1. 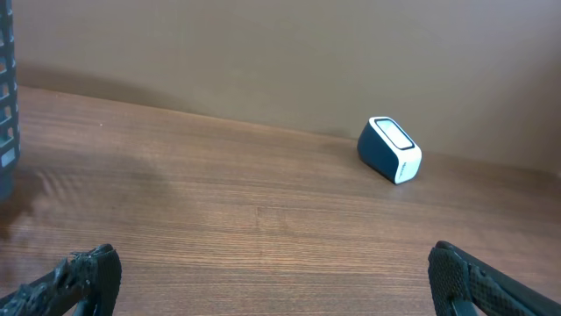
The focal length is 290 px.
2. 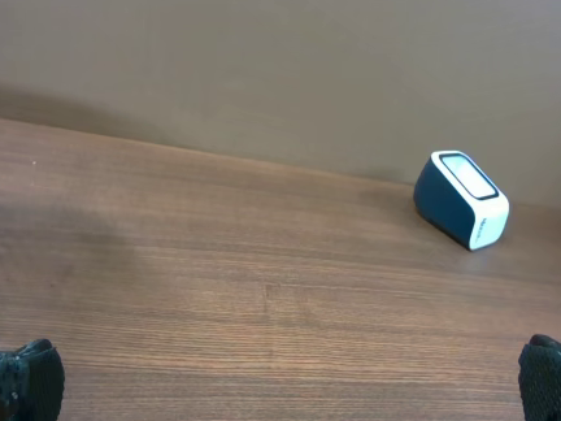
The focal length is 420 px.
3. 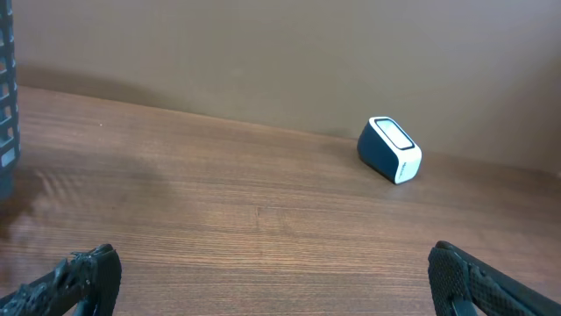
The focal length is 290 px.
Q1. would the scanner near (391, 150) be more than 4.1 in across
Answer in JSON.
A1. {"result": true}

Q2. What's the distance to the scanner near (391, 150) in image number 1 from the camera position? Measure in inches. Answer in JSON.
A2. {"result_in": 20.8}

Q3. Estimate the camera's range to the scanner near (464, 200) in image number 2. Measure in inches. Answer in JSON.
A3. {"result_in": 20.7}

